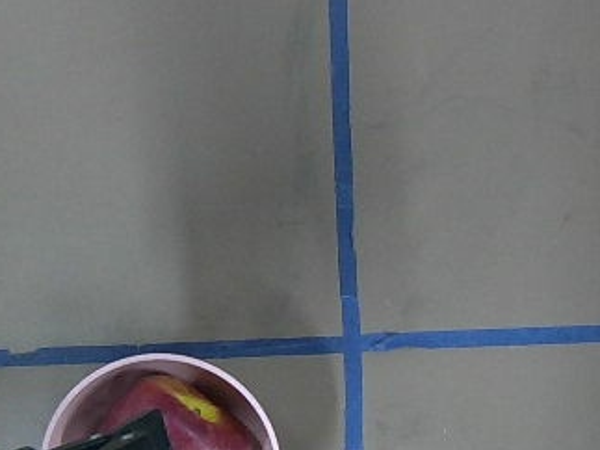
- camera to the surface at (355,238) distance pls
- 47.7 cm.
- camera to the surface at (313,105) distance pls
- 48.0 cm.
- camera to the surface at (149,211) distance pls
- 48.3 cm.
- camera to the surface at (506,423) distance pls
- 47.1 cm.
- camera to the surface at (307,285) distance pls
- 47.8 cm.
